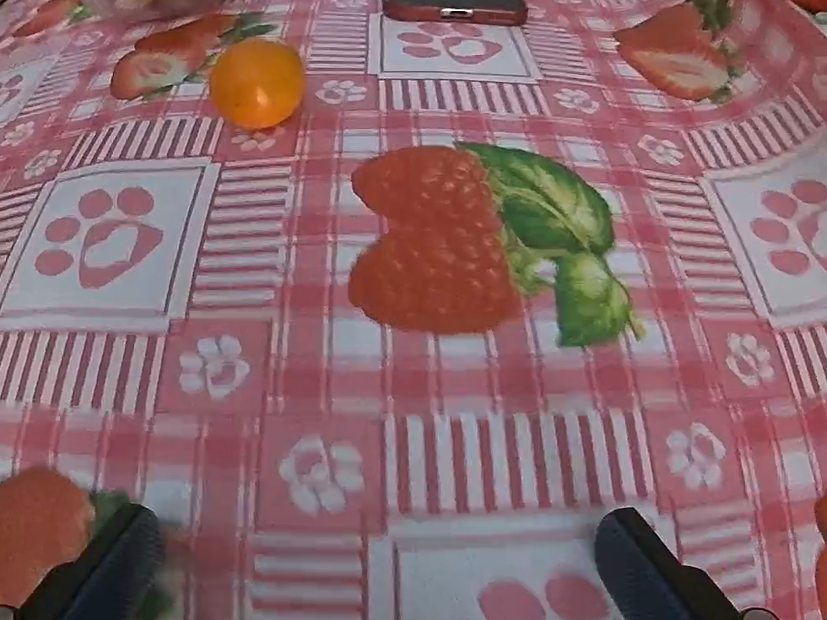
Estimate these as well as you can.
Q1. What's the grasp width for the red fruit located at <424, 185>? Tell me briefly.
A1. 45mm or so.

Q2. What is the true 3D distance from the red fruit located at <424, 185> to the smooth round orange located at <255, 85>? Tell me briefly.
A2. The distance is about 67mm.

